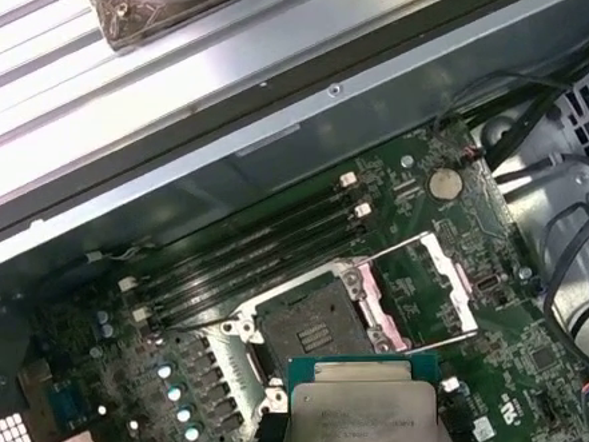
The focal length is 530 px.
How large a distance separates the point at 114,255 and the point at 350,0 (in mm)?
230

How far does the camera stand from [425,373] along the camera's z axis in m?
0.16

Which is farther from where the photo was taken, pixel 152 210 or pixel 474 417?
pixel 474 417

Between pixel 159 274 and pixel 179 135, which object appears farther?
pixel 159 274

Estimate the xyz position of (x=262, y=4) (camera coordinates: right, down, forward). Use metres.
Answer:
(-0.022, -0.151, 0.374)

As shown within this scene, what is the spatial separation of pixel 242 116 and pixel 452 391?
0.690 ft

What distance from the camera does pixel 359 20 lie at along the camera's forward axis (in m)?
0.36

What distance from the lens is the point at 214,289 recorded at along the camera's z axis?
334 millimetres

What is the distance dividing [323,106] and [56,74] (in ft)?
0.89

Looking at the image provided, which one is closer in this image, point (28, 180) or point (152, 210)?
point (152, 210)

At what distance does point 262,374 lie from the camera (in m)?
0.32

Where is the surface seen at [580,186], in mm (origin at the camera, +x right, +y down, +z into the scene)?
(186, -23, 332)

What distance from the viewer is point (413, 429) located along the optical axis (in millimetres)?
151

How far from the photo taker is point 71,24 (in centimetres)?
38.8

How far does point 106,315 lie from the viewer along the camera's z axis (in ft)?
1.09

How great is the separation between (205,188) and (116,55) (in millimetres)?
174

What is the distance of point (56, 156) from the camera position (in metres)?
0.38
